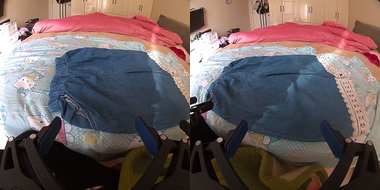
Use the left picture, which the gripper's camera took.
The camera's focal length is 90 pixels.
Q1. How distant is the cartoon-print sheet at pixel (24, 81) from the point at (24, 129)? Reply in plain English.
A1. It comes to 15.5 centimetres.

Q2. How far is the point at (24, 129) from me, looking through this camera? Reply in plain English.
A2. Its depth is about 15.0 centimetres.

Q3. how far the point at (123, 136) from the pink duvet at pixel (104, 24)
Reply in plain English.
A3. Estimated: 82.1 centimetres.

Q4. Is the pink duvet at pixel (104, 24) less than 27 centimetres away from where the picture was taken? True or false?
A4. false

Q5. Depth ordering question: the point at (123, 136) in front of the point at (154, 52) relative to the camera? True or false?
A5. true

